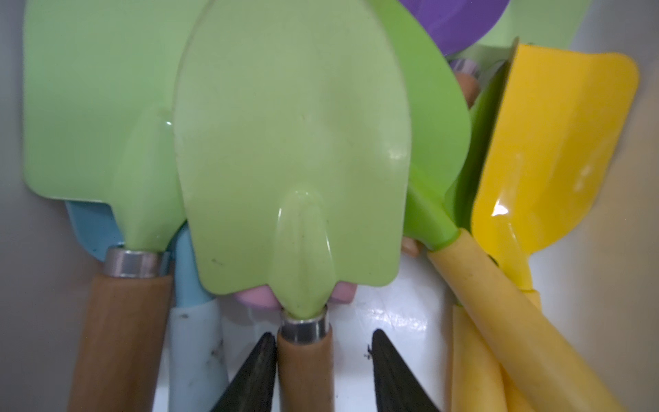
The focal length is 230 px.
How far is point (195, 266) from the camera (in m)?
0.081
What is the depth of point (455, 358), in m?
0.109
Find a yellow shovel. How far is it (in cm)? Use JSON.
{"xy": [568, 96], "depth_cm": 9.8}
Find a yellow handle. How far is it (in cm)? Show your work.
Position in the image: (552, 375)
Opposite edges: (496, 357), (544, 317)
Apparent size = sqrt((544 - 496)^2 + (357 - 317)^2) = 62 px
Actual size: about 2.2 cm
Depth = focal length * actual size / apparent size = 230 * 2.2 / 62 = 8.2 cm
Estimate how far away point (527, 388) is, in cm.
8.2
